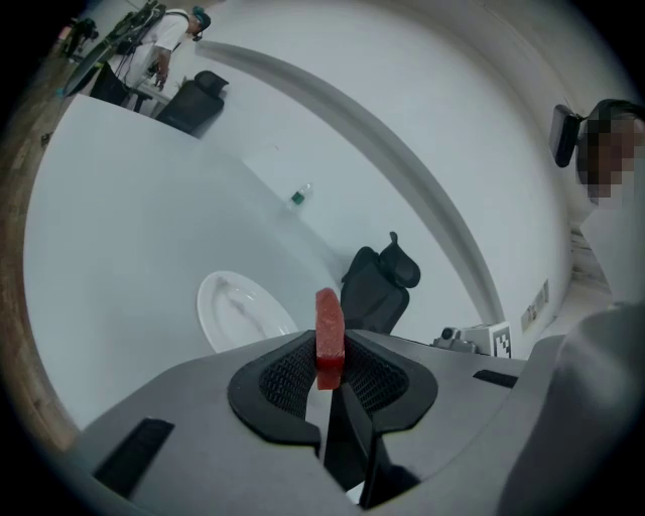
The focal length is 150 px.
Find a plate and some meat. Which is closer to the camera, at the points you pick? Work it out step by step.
Plate: pixel (237, 310), depth ≈ 16.8 cm
Meat: pixel (330, 326), depth ≈ 10.1 cm
Depths: 10.1 < 16.8
Closer to the camera: meat
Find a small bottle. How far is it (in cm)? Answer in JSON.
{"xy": [297, 195], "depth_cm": 84.2}
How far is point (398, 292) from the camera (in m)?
0.740
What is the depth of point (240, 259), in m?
0.249
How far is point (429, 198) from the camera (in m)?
0.794
